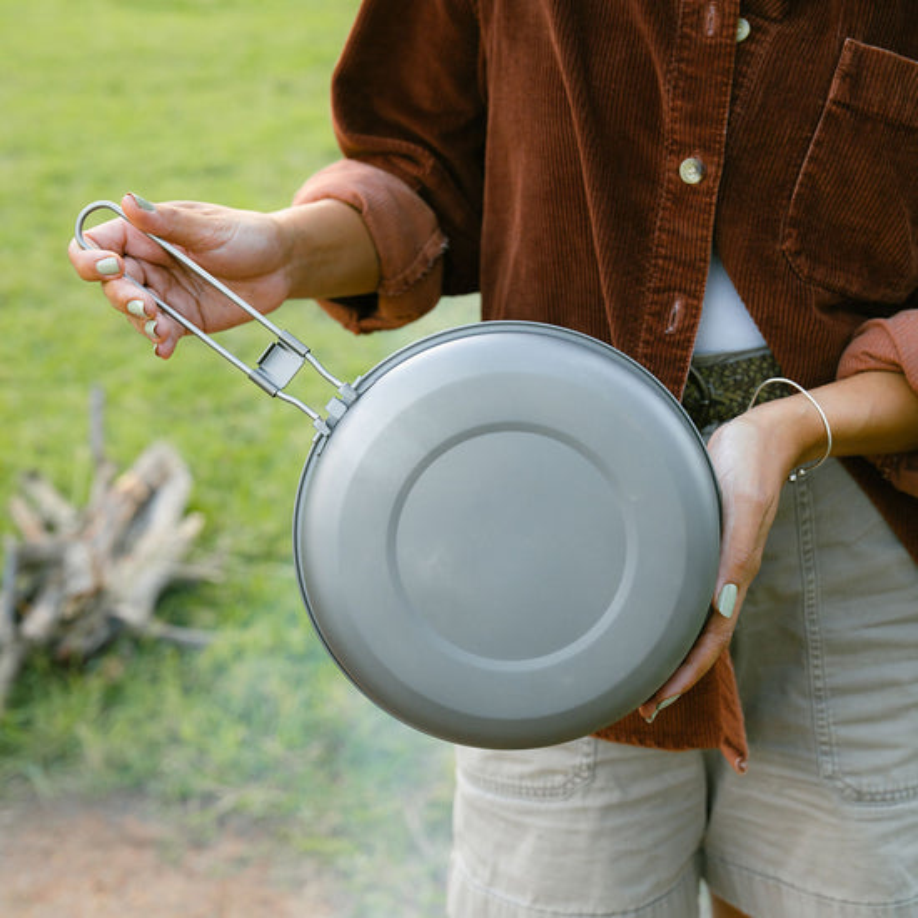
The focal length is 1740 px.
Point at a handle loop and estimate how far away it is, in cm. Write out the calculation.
Location: (276, 351)
Opposite edges: (82, 211), (346, 404)
Apparent size = √((346 − 82)² + (404 − 211)²) = 327 px
Real size ≈ 15.4 cm
Distance from the camera = focal length × real size ÷ apparent size = 1740 × 15.4 ÷ 327 = 81.9 cm
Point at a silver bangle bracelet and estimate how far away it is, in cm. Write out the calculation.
Location: (822, 414)
Opposite edges: (776, 376), (820, 464)
Apparent size = √((820 − 776)² + (464 − 376)²) = 98 px
Real size ≈ 5.1 cm
Distance from the camera = focal length × real size ÷ apparent size = 1740 × 5.1 ÷ 98 = 90.6 cm
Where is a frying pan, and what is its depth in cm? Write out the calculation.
Location: (498, 528)
Opposite edges: (82, 212), (678, 663)
Apparent size = √((678 − 82)² + (663 − 212)²) = 747 px
Real size ≈ 34.1 cm
Distance from the camera = focal length × real size ÷ apparent size = 1740 × 34.1 ÷ 747 = 79.4 cm
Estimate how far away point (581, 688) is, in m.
0.800
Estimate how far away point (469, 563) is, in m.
0.791
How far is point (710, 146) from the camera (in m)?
0.874
